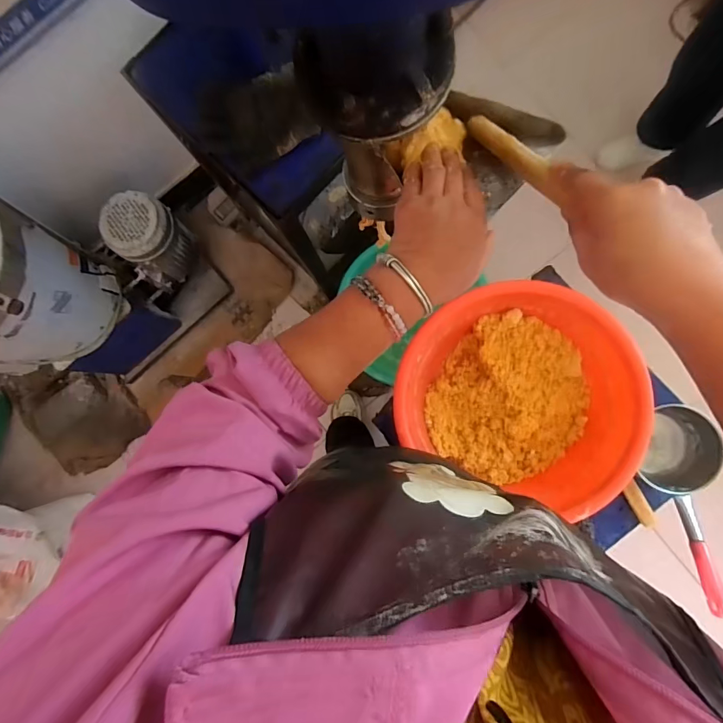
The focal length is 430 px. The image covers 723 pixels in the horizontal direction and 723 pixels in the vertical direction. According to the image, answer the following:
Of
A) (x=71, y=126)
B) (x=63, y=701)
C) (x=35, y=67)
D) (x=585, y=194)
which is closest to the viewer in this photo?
(x=63, y=701)

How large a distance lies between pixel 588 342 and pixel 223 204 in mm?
1164

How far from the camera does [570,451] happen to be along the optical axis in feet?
2.791

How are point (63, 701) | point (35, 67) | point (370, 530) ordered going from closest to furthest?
point (63, 701), point (370, 530), point (35, 67)

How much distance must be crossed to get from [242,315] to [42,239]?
2.071ft

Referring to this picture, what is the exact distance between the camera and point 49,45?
0.947m

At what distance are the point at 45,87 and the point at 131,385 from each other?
2.681ft

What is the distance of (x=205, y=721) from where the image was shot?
14.4cm

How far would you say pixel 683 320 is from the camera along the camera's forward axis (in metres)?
0.278

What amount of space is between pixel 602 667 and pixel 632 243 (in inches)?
9.65

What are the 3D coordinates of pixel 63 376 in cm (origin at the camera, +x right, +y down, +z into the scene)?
(-94.3, 4.7, 136.8)

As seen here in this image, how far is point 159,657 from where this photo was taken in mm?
159

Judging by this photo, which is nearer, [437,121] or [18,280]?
[437,121]

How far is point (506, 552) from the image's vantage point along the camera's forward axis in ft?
0.683

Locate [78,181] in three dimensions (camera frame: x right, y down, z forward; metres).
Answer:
(-0.739, -0.470, 1.130)

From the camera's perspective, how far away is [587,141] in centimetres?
129.9

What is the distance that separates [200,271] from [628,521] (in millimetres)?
1296

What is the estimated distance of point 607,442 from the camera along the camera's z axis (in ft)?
2.593

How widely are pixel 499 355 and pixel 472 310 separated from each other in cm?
10.8

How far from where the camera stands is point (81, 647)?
0.173 meters

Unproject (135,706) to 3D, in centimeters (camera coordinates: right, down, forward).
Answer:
(-7.7, 11.7, 14.7)
